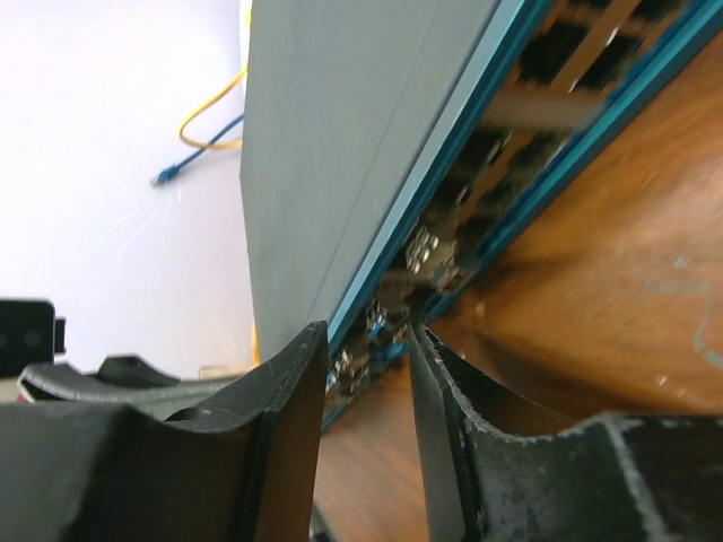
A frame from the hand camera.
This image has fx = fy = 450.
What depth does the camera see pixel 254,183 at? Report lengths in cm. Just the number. 35.1
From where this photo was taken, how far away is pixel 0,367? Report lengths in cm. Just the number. 22.2
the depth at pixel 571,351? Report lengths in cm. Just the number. 11.1
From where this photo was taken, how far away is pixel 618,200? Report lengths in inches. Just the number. 3.8
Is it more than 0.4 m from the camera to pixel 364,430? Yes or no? no
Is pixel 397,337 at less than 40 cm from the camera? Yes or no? yes
